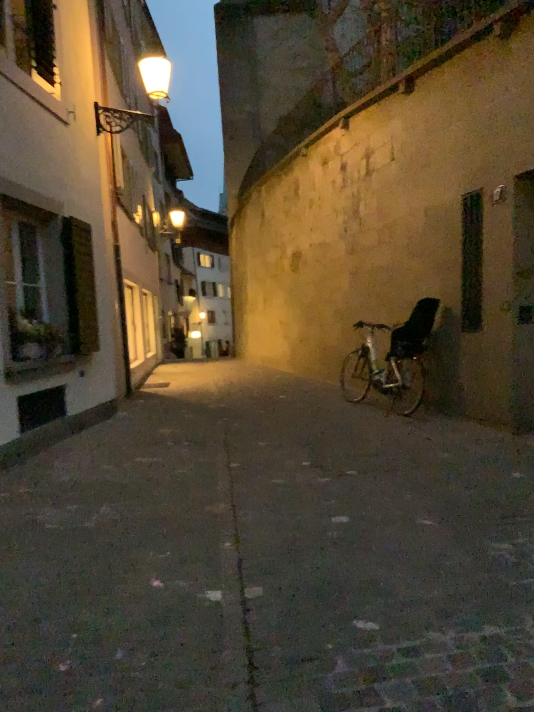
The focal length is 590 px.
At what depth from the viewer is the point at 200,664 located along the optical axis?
2217mm

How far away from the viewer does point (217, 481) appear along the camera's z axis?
4547mm

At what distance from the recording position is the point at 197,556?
3211 mm

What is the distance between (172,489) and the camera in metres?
4.32

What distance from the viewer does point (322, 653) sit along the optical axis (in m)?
2.26

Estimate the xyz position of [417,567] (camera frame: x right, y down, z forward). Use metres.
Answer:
(0.74, 1.07, 2.89)

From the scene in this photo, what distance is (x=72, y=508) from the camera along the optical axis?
153 inches

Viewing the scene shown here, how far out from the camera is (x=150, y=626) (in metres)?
2.51

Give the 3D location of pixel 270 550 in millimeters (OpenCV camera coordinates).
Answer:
(22, 1113, 3254)

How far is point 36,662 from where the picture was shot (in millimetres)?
2230

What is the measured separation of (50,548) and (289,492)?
1.67m

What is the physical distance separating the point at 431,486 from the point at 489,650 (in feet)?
6.41

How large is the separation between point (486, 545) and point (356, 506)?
95cm

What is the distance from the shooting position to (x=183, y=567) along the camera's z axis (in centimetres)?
308

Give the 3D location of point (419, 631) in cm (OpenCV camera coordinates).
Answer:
(61, 112, 235)
